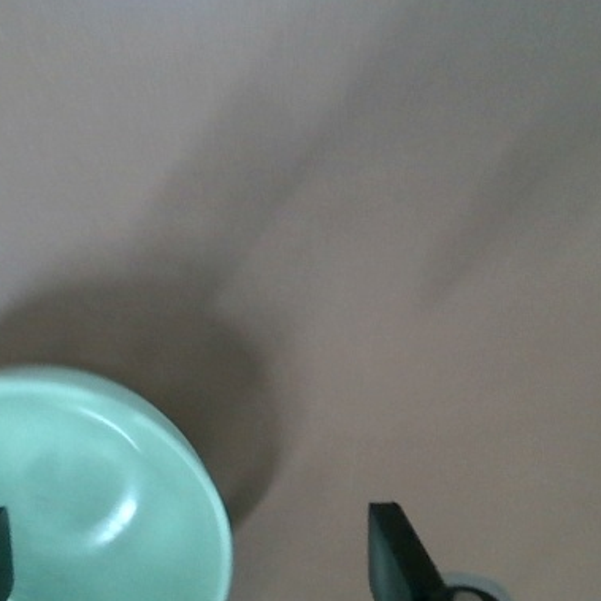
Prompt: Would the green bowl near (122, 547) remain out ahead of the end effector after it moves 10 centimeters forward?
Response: No.

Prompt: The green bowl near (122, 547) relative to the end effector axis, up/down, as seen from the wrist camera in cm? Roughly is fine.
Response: Moving 5 centimeters down aligns it.

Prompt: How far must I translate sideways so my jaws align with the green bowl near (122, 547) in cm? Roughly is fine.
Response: Looks like 3 centimeters left.

